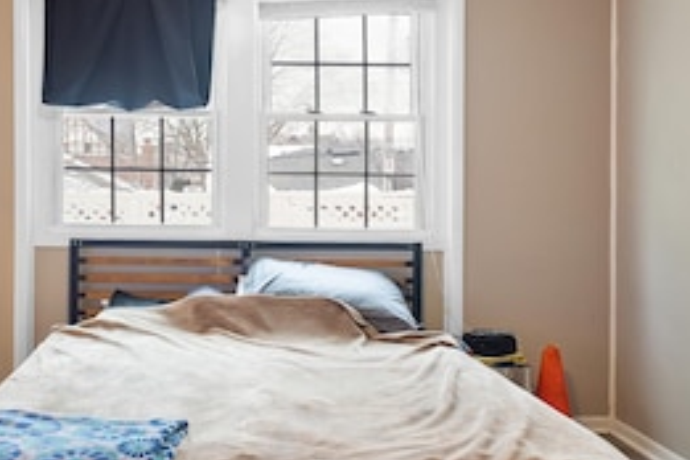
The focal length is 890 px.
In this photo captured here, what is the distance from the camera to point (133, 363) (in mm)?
2989

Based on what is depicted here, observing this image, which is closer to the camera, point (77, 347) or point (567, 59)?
point (77, 347)

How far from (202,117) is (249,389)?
2160mm

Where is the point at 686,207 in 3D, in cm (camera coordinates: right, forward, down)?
(138, 390, -8)

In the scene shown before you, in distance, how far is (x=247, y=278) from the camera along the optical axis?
4.20 metres

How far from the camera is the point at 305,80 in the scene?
4.60 m

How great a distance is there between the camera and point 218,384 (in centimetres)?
274

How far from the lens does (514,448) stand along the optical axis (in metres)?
2.07

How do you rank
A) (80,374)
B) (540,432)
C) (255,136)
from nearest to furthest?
(540,432)
(80,374)
(255,136)

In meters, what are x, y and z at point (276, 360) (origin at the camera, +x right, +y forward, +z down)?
(-0.26, 3.17, 0.48)

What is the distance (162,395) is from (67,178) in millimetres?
2165

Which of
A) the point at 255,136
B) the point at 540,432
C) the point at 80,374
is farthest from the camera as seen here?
the point at 255,136

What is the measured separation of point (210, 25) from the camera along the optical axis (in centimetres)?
435

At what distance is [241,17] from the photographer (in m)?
4.47

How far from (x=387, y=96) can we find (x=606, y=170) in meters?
1.14

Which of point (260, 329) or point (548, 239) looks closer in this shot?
point (260, 329)

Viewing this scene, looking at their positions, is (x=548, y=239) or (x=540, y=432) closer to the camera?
(x=540, y=432)

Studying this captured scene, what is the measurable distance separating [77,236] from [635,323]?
8.89 ft

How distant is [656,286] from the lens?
13.6 ft

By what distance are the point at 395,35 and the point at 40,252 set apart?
2.10 metres

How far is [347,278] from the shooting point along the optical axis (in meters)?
4.07

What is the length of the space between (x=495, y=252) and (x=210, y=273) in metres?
1.41

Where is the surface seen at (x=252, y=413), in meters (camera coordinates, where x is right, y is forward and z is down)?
(-0.25, 2.36, 0.50)
